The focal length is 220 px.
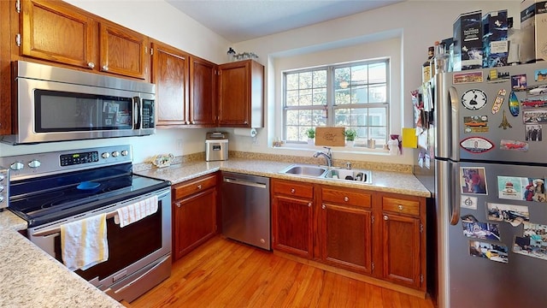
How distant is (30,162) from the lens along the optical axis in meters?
1.48

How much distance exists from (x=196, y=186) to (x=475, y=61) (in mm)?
2316

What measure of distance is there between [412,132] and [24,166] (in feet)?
9.63

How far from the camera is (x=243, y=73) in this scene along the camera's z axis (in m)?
2.71

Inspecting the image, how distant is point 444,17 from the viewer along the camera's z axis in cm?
202

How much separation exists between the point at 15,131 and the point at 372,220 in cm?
242

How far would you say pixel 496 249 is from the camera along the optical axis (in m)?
1.27

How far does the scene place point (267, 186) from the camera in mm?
2254

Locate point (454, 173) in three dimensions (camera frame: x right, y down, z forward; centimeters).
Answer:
(108, 11, 133)

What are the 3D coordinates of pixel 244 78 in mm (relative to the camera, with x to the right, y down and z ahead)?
(-356, -913, 2703)

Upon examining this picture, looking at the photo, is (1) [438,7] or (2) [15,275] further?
(1) [438,7]

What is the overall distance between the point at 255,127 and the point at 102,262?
1941 mm

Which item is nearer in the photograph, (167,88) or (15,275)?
(15,275)

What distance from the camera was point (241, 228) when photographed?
2432 millimetres

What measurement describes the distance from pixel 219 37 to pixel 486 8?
2788mm

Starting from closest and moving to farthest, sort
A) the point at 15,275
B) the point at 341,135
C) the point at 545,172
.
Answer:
the point at 15,275 → the point at 545,172 → the point at 341,135

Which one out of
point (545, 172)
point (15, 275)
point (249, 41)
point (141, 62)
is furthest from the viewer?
point (249, 41)

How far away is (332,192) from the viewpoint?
1.96 m

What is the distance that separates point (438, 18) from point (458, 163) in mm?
1534

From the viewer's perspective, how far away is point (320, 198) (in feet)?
6.63

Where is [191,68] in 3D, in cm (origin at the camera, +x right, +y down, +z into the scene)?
(-89, -93, 243)

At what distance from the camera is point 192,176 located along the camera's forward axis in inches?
83.4
